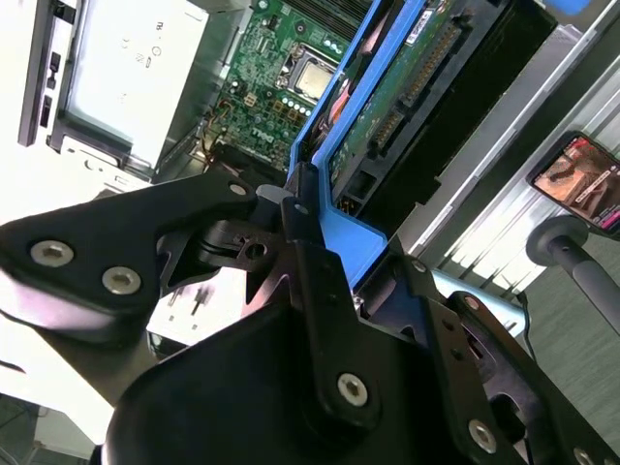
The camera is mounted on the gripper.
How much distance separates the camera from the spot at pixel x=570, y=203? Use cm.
49.1 cm

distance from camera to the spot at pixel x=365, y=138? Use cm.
13.4 cm

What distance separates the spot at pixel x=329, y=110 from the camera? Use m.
0.207 m

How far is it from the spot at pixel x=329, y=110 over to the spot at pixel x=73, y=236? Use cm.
16.0 cm

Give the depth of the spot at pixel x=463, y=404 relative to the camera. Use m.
0.075 m

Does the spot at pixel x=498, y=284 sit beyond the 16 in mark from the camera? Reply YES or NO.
YES

